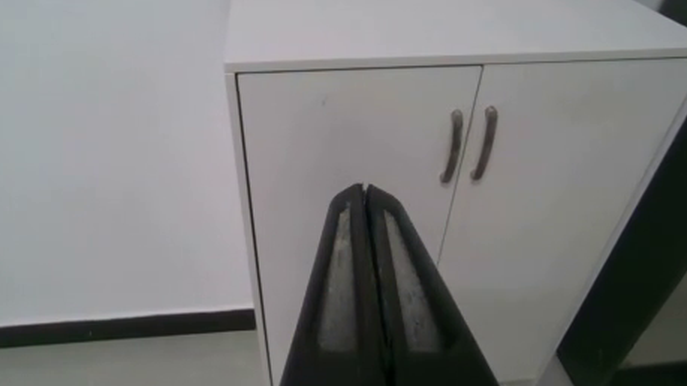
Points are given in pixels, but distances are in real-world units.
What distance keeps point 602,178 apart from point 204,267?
0.722 meters

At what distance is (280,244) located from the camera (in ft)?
1.897

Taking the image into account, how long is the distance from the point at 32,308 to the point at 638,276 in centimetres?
115.9

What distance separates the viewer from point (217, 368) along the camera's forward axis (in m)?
1.023

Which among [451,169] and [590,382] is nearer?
[451,169]

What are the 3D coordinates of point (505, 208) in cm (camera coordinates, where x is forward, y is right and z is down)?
(60.9, 19.9, 2.0)

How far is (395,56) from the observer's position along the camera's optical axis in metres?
0.458

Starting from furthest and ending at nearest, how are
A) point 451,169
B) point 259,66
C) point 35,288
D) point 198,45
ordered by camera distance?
point 35,288 → point 198,45 → point 451,169 → point 259,66

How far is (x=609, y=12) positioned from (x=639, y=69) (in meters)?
0.111

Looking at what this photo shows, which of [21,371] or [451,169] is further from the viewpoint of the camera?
[21,371]

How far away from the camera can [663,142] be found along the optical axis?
0.580 metres

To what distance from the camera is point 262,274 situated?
23.73 inches

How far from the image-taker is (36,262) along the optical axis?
905mm

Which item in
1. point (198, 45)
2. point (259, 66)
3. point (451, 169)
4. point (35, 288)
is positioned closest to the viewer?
point (259, 66)

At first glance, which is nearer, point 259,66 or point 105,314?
point 259,66

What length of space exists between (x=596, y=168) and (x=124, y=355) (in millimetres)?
977

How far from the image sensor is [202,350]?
3.445 feet

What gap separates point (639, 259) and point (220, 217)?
0.725m

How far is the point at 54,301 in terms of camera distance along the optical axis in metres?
0.975

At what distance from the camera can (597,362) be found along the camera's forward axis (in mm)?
936

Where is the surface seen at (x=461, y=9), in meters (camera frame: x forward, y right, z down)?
(0.577, 0.135, -0.210)

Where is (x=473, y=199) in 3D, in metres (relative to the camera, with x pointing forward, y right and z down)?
(0.592, 0.155, 0.008)

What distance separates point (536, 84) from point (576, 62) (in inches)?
1.64
